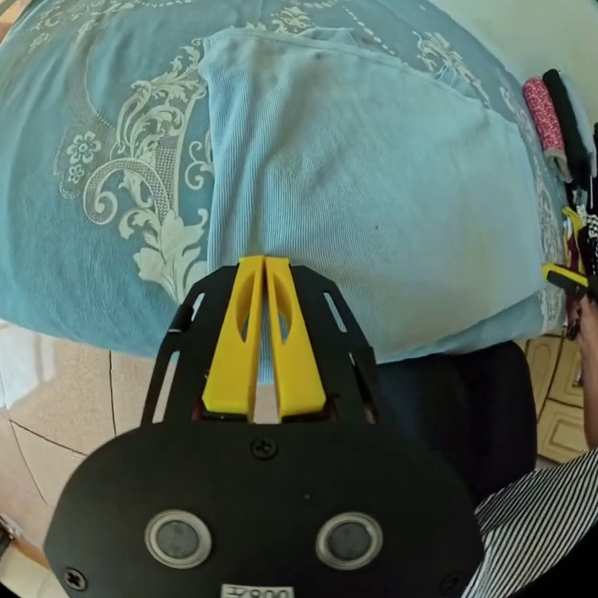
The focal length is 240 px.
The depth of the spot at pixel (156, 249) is 204 millimeters.
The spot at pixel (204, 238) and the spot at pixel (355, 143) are 210 millimeters apart.
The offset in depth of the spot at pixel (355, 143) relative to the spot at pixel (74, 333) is 57 millimeters.
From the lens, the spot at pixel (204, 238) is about 218 millimeters away.
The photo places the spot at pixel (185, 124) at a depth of 200 millimeters.
